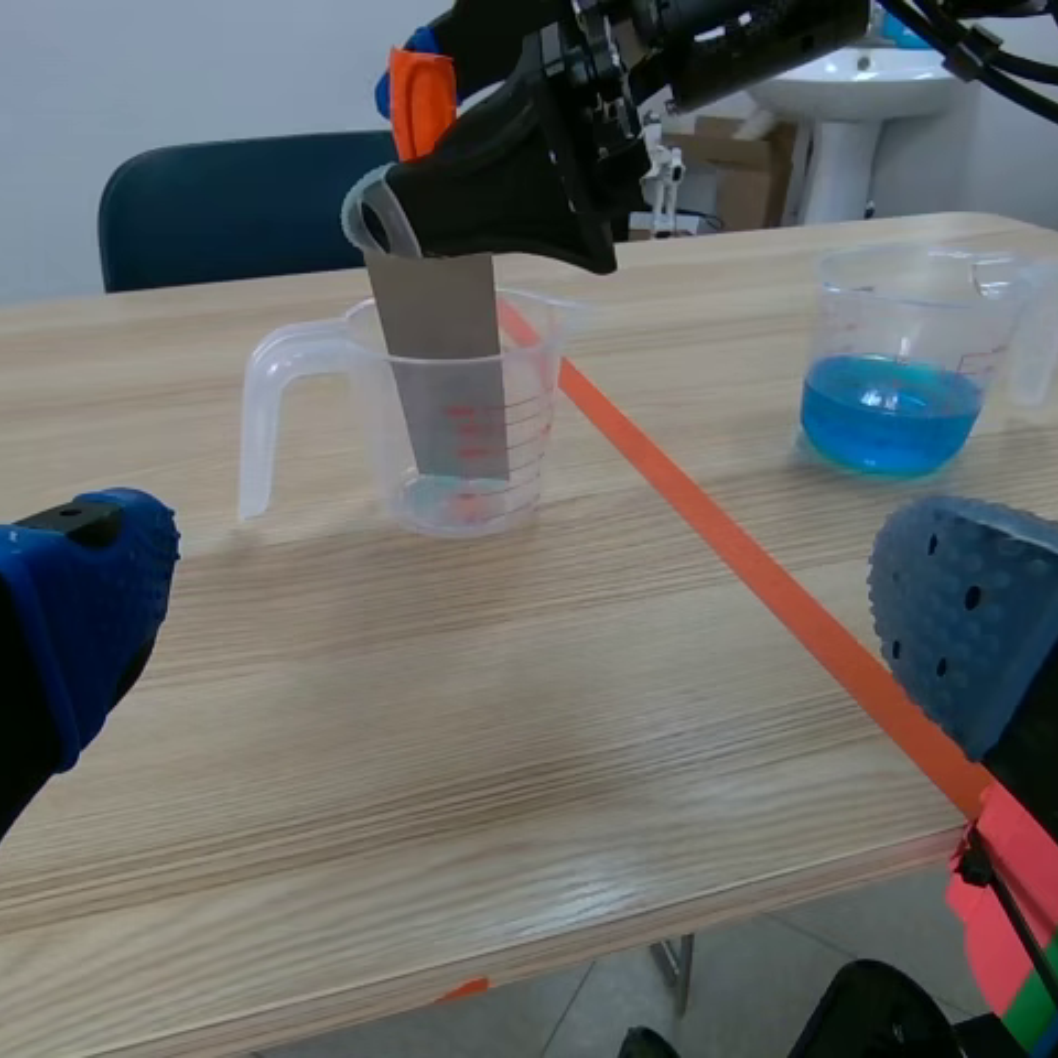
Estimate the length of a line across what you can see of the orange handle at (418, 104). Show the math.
Actual size ≈ 2.5 cm
Edges: (388, 106), (454, 102)
Apparent size = √((454 - 388)² + (106 - 102)²) = 66 px
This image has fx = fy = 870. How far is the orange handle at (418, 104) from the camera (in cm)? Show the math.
Depth = focal length · actual size / apparent size = 870 · 2.5 / 66 = 33.0 cm
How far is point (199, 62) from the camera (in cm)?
121.6
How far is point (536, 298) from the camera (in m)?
0.365
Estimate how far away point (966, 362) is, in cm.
36.8
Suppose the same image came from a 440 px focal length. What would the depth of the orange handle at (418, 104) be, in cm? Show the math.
Depth = focal length · actual size / apparent size = 440 · 2.5 / 66 = 16.7 cm
